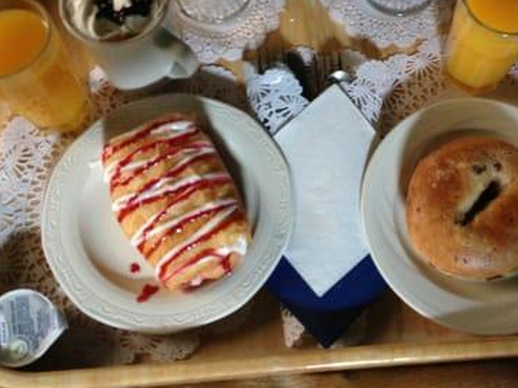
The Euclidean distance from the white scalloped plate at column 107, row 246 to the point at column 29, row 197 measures 3 inches.
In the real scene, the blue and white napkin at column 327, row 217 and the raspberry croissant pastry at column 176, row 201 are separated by 4 inches, point to point.
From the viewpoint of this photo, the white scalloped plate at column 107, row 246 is 32 inches away.
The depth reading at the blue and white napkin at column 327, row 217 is 33 inches.
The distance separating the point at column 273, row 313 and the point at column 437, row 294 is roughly 5 inches.
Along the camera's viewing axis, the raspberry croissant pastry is 31 inches out.
